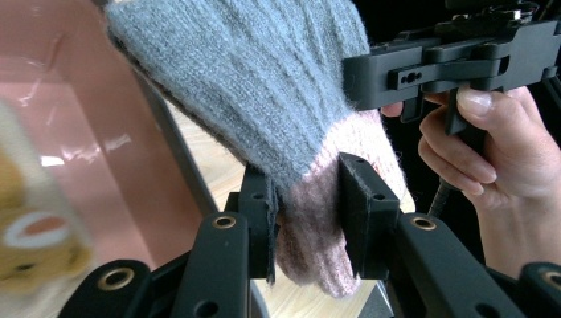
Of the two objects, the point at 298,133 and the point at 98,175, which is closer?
the point at 298,133

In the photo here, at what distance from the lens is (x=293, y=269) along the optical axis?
0.099 meters

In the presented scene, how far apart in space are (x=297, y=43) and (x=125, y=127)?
144mm

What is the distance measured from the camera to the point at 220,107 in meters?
0.083

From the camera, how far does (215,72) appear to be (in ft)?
0.277

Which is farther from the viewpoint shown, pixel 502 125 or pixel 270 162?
pixel 502 125

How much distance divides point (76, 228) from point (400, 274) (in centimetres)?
15.9

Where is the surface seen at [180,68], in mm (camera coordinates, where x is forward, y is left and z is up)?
(78, 27, 25)

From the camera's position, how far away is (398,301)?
0.065m

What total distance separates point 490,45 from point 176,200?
0.607 feet

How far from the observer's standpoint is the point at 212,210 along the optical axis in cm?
16.7

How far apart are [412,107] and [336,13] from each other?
88mm

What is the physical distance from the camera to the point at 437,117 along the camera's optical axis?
18.7 centimetres

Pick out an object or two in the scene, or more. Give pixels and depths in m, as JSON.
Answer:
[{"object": "toy", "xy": [27, 232], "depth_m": 0.129}]

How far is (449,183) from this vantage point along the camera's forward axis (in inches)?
8.06

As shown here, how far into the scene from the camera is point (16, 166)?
155 millimetres

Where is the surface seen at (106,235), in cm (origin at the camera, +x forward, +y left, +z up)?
(20.2, 12.4, -5.4)

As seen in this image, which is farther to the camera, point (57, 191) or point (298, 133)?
point (57, 191)
